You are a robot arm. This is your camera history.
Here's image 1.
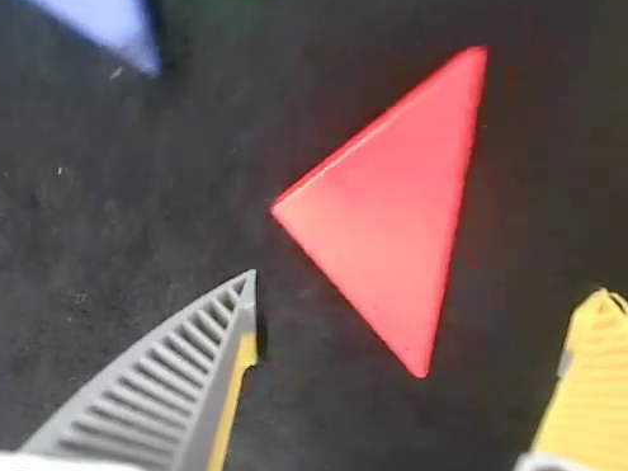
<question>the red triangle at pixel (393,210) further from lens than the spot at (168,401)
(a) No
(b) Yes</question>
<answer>b</answer>
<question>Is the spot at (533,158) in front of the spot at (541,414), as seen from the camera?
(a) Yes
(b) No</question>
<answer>a</answer>
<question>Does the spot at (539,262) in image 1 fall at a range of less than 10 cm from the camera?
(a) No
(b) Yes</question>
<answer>a</answer>
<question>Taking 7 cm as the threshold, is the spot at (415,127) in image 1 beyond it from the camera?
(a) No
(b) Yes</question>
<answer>b</answer>
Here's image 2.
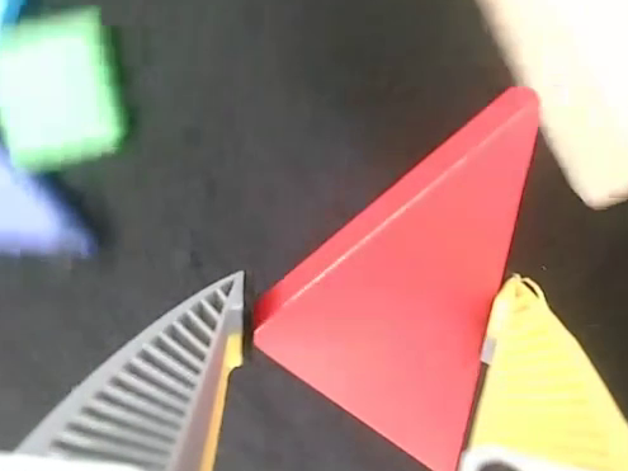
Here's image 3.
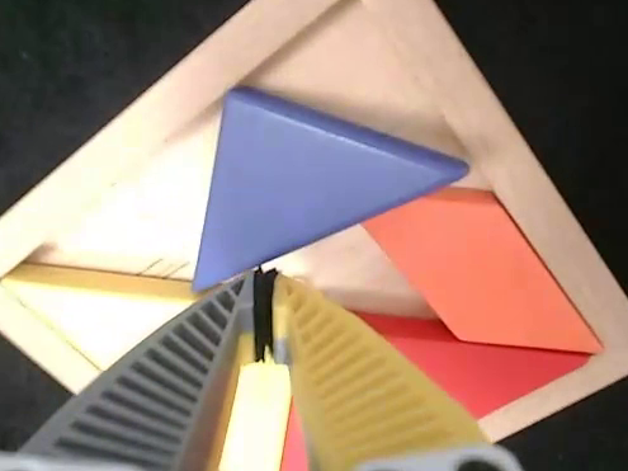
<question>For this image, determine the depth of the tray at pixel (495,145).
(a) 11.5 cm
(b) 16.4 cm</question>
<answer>a</answer>
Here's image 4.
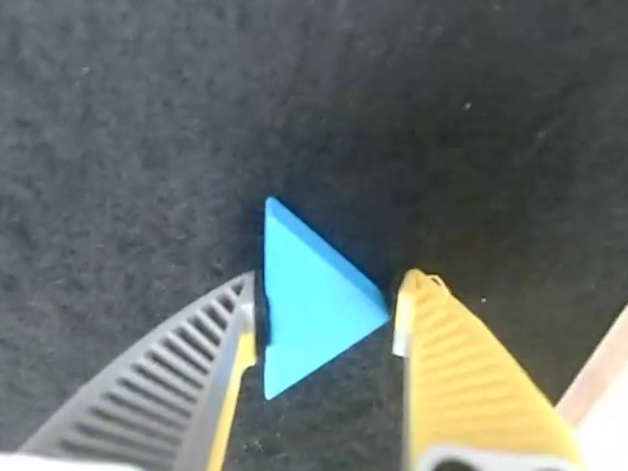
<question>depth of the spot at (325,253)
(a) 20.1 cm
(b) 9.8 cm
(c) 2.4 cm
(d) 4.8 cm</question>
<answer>b</answer>
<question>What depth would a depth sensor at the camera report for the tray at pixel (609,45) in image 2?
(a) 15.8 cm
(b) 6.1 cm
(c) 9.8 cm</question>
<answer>a</answer>
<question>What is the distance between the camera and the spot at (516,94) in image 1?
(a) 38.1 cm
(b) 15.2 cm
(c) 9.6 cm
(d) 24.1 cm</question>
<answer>b</answer>
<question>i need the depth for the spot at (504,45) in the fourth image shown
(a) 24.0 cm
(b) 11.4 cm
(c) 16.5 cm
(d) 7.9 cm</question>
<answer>d</answer>
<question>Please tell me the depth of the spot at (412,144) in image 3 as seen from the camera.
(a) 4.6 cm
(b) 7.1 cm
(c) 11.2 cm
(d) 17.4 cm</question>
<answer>c</answer>
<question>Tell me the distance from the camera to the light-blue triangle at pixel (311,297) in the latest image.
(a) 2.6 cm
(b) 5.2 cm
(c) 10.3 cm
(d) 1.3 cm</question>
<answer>c</answer>
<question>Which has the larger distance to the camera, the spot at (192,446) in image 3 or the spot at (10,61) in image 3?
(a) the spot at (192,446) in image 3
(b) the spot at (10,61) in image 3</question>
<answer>b</answer>
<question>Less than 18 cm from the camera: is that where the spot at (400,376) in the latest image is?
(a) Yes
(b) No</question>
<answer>a</answer>
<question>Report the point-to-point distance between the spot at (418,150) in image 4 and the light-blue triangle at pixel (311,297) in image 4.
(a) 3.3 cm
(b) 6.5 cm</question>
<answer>a</answer>
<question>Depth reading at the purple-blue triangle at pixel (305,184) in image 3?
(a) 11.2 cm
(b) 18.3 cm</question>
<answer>a</answer>
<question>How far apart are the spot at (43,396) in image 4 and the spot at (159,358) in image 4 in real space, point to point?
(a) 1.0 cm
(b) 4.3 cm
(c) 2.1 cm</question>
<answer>b</answer>
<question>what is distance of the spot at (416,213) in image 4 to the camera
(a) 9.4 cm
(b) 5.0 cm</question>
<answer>a</answer>
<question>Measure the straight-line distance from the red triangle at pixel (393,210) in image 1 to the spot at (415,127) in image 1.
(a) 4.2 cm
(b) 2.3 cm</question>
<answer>b</answer>
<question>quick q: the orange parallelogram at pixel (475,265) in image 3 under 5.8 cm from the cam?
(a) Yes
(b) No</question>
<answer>b</answer>
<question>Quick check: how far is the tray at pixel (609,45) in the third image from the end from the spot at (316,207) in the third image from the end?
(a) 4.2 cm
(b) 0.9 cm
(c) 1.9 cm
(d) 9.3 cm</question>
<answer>d</answer>
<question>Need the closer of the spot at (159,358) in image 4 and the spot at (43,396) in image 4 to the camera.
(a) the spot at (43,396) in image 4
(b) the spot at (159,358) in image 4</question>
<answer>b</answer>
